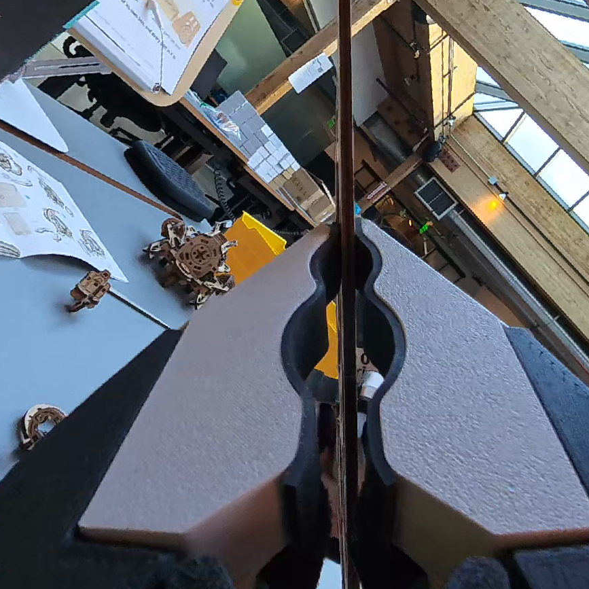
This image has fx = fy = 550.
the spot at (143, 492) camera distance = 72 millimetres
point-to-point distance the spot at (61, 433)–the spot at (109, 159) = 822 millimetres
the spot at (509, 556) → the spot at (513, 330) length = 41 millimetres
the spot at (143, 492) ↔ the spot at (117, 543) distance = 6 millimetres
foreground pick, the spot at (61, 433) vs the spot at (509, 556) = the spot at (509, 556)
